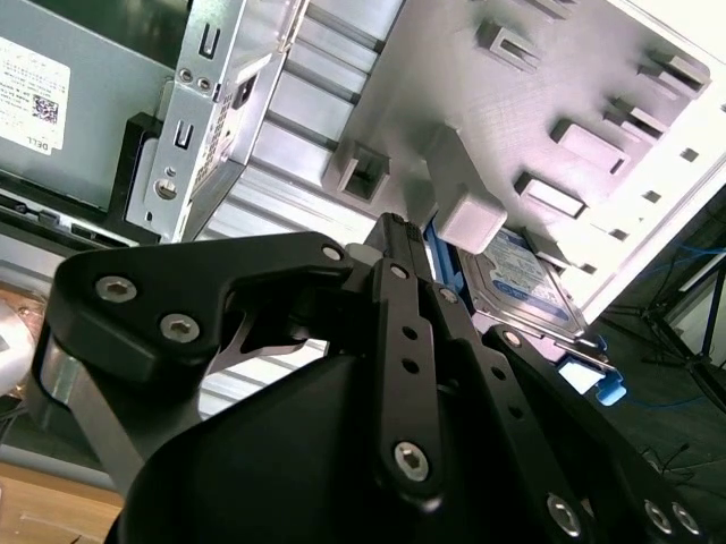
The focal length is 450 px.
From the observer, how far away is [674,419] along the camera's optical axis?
1695mm

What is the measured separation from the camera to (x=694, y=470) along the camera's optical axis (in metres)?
1.869

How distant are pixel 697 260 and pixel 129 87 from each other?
1536 millimetres

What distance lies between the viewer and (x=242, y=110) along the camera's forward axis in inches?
12.49

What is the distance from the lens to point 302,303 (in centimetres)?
11.0

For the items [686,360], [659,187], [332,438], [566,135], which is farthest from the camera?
[686,360]

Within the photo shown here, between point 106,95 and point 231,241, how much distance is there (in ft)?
0.431

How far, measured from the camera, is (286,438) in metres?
0.067

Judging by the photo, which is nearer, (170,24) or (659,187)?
(170,24)

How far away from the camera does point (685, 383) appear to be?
1.587m

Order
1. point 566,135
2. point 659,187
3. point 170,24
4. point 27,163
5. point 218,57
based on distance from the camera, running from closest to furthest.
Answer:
point 218,57 → point 27,163 → point 170,24 → point 566,135 → point 659,187

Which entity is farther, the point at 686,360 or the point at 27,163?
the point at 686,360

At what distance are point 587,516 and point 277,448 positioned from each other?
4.8 centimetres

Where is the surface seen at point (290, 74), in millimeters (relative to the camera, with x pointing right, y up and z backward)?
(-52, 143, -327)

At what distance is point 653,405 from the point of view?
1.649 meters

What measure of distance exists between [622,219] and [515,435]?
37.1 centimetres

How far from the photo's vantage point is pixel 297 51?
318mm

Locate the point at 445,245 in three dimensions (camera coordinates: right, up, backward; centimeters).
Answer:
(5.7, 1.6, -30.7)

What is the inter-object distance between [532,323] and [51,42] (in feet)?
0.872

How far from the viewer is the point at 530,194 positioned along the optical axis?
35.4 centimetres

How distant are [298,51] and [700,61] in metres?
0.273

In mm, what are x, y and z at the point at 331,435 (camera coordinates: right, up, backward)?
(-5, -26, -71)

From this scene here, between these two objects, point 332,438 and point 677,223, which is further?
point 677,223
